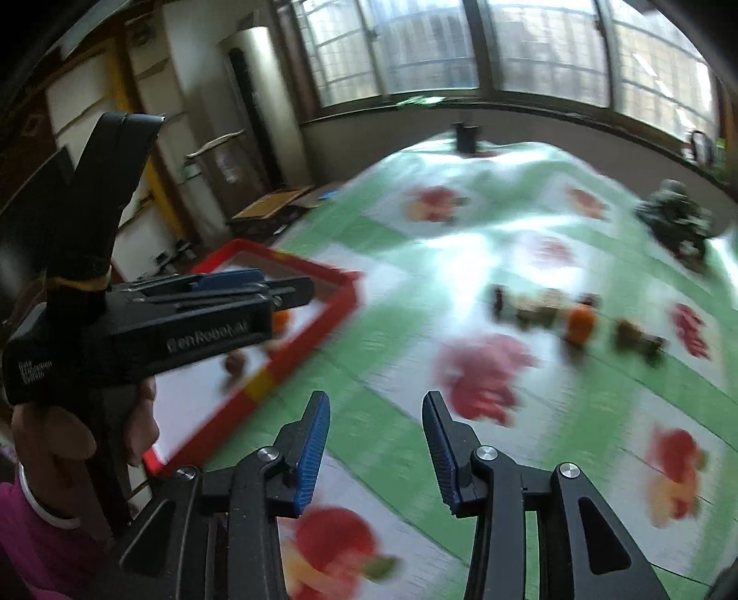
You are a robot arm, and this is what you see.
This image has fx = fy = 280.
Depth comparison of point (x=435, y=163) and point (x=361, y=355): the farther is point (x=435, y=163).
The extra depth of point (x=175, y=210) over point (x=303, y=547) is 1.335 m.
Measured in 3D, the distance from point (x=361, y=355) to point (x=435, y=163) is 0.381 m.
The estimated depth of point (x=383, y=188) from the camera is 0.423 m.
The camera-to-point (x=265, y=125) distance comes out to 1.393 m.
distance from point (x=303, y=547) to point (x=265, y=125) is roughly 2.014 m
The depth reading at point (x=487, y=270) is 0.295 m.
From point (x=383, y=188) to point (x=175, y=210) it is 1.811 m.
